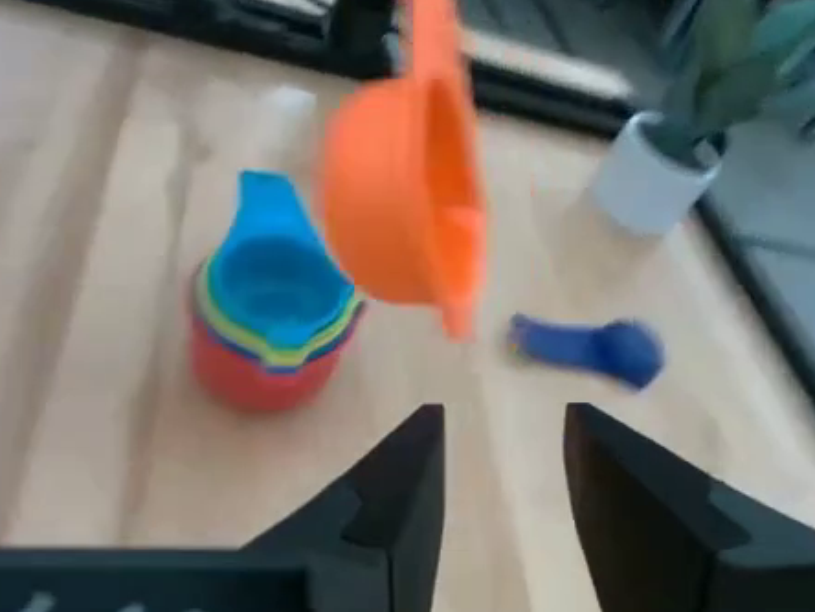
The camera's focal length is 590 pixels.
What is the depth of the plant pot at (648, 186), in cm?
53.0
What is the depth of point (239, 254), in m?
0.295
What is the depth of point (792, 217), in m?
2.647
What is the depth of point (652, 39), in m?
3.566
